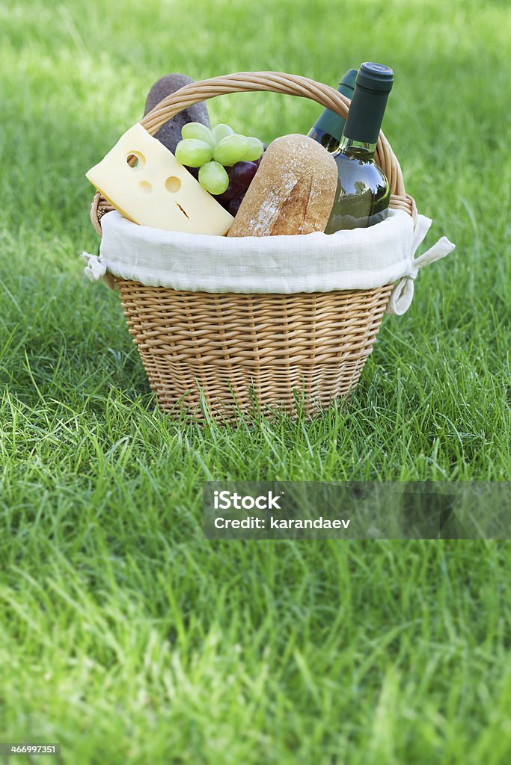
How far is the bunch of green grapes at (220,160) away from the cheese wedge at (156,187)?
~6.4cm
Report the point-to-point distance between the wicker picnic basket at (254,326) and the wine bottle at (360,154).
~18.1cm
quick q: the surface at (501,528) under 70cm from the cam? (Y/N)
N
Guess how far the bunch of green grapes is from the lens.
~111.9cm
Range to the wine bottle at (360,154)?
~110.0cm
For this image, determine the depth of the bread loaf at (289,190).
~106.6cm
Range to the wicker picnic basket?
~108.3cm
